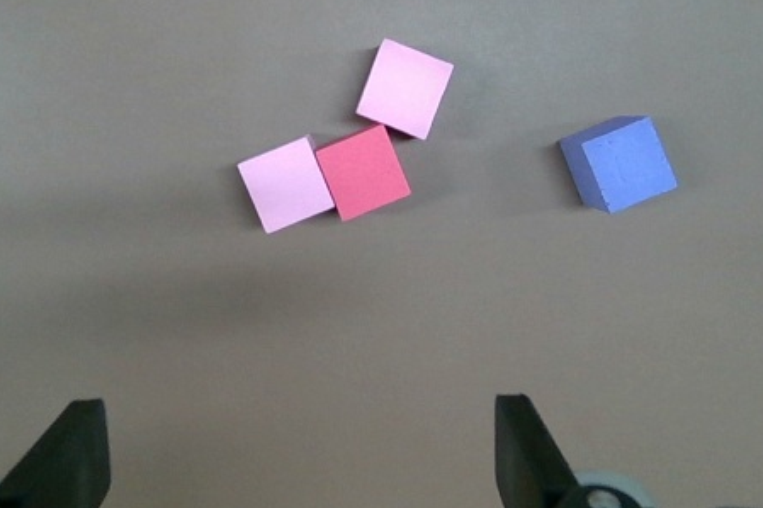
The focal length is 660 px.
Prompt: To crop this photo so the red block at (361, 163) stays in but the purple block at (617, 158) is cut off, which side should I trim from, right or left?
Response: right

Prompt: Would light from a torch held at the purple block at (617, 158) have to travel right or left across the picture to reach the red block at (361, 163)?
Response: left

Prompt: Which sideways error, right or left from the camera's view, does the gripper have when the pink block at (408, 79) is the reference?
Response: left

